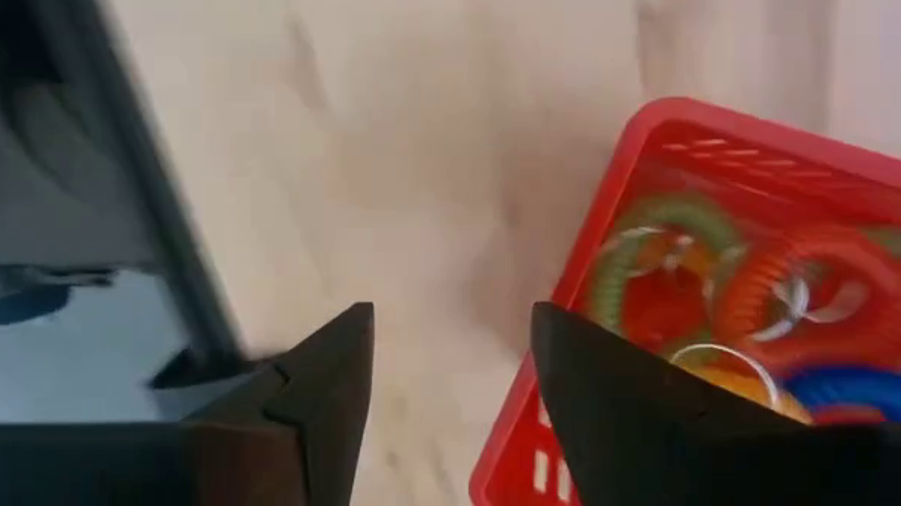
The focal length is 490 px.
What forward advance puts the fingertips level with the red tray at x=788, y=175 in m?
0.040
The red tray at x=788, y=175, relative to the gripper: left side or right side?
right
Based on the hand-eye camera, up or down to aim at the red tray at x=788, y=175?
up
